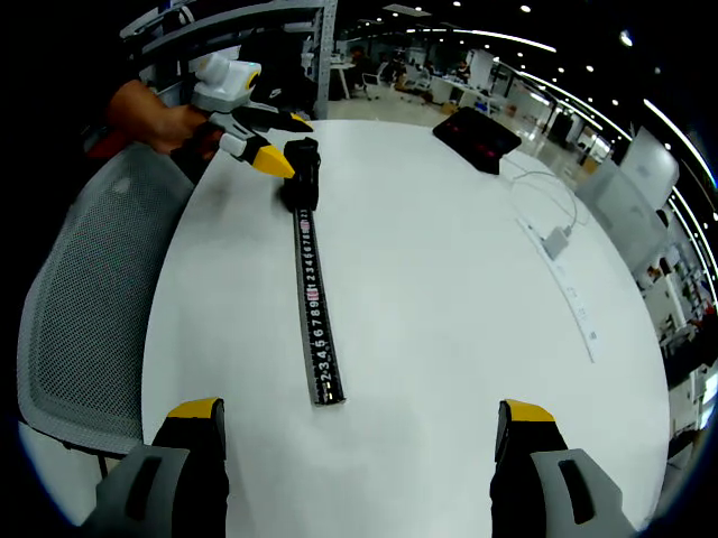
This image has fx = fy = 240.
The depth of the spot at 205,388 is seventeen centimetres.
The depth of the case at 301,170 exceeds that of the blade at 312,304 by five centimetres.
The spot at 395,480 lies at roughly fifteen centimetres from the camera.
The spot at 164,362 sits seventeen centimetres from the camera.
